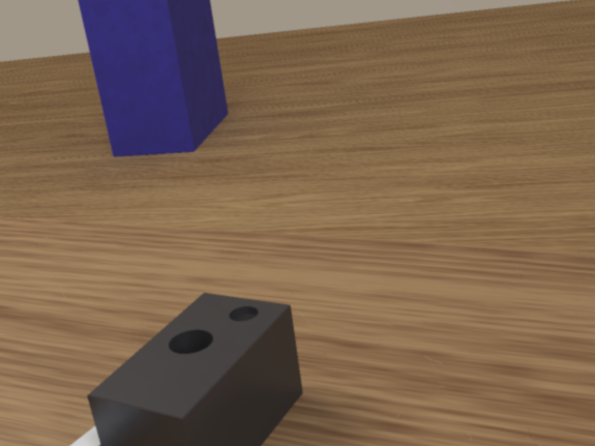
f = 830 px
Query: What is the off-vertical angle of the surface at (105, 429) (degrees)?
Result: 0
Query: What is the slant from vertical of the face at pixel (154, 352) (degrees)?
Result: 90
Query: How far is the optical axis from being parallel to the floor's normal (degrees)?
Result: 67
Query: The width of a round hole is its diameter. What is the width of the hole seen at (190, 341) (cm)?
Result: 2.1
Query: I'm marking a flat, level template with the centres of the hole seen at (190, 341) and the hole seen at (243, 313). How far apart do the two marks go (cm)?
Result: 3.1
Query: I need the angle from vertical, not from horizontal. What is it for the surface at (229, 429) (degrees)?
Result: 0
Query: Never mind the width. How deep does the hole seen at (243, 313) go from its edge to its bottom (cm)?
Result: 0.4
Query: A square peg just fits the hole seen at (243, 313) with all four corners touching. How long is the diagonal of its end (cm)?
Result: 1.4
